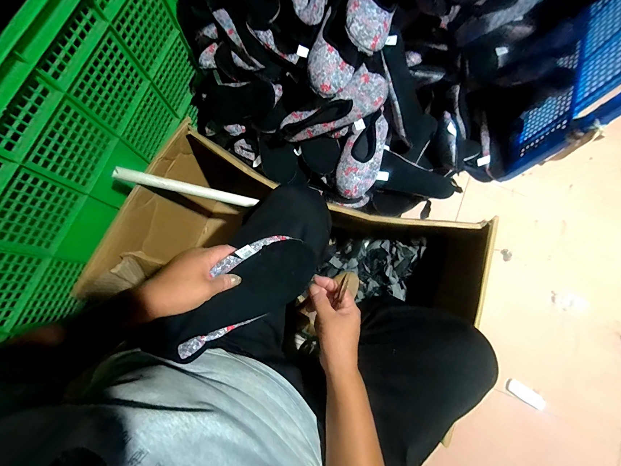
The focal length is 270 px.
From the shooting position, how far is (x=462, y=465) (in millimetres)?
1063

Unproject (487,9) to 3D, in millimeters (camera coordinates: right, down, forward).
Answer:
(429, -541, 664)

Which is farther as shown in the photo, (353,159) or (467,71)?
(467,71)

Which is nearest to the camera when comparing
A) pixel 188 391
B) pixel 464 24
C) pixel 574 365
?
pixel 188 391

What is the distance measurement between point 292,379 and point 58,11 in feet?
2.215

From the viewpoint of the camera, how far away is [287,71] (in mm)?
684

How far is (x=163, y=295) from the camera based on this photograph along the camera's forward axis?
31.9 cm

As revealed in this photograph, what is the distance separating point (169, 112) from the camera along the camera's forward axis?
0.727 metres

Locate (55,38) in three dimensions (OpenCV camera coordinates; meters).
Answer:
(-0.403, -0.308, 0.435)

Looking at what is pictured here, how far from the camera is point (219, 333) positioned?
0.394 m

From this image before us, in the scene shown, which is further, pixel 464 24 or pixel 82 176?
pixel 464 24

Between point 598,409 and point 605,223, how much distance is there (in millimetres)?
577

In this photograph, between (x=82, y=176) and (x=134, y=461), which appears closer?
(x=134, y=461)

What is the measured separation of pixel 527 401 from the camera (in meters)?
0.754

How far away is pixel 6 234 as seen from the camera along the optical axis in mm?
465

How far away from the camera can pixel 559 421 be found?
84.7 cm

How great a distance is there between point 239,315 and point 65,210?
0.449 m

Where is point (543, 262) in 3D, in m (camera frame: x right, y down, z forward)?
(0.746, 0.093, 0.879)

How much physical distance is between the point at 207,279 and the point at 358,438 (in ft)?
0.868

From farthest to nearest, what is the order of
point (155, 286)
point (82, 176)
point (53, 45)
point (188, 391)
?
point (82, 176) → point (53, 45) → point (155, 286) → point (188, 391)

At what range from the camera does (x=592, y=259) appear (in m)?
0.889

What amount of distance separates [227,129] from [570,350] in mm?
1214

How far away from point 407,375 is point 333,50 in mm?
624
